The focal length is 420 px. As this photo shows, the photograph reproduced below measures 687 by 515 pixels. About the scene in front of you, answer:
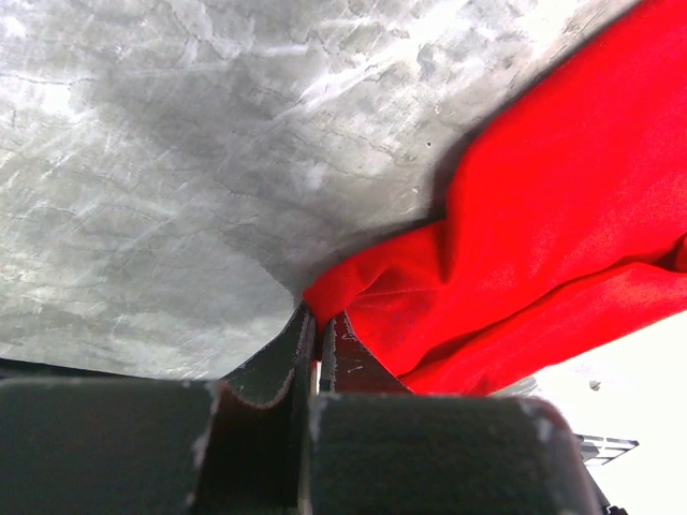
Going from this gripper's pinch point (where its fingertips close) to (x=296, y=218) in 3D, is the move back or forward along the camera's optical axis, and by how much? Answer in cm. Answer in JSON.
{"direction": "back", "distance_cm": 2.4}

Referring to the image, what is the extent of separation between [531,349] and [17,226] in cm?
23.0

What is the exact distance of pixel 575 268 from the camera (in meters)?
0.189

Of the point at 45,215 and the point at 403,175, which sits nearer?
the point at 45,215

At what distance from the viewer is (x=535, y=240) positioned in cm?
16.3

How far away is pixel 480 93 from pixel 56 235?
0.385ft

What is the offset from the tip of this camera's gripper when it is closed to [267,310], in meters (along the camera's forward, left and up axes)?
(0.003, 0.021, -0.001)

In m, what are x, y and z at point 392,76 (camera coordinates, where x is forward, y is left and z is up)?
(0.103, -0.012, 0.045)

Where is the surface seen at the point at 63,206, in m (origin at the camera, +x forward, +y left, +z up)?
(0.101, 0.067, 0.013)

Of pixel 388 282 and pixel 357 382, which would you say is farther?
pixel 388 282

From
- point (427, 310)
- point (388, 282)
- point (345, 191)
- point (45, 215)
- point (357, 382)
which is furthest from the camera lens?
point (427, 310)

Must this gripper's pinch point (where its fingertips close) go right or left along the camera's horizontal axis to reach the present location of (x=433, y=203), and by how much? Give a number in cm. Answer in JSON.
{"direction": "right", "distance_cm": 3.6}

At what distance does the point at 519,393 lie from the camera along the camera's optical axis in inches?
12.06

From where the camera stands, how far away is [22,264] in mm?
108

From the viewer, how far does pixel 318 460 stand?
0.101 ft

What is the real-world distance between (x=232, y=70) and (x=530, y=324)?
0.584 feet

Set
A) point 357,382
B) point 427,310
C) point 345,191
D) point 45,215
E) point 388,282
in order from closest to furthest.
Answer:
point 357,382 < point 45,215 < point 345,191 < point 388,282 < point 427,310

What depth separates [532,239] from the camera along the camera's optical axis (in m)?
0.162

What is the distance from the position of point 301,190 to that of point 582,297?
0.157 m

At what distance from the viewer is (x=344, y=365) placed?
88 mm

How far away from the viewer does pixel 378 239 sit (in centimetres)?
14.4

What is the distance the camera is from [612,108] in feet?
0.424

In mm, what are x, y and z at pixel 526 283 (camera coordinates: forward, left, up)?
(179, -79, -10)

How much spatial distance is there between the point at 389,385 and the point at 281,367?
0.023 metres

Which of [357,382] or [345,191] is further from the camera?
[345,191]

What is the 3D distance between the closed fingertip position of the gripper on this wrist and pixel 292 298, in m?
0.013

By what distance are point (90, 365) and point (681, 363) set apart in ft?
1.578
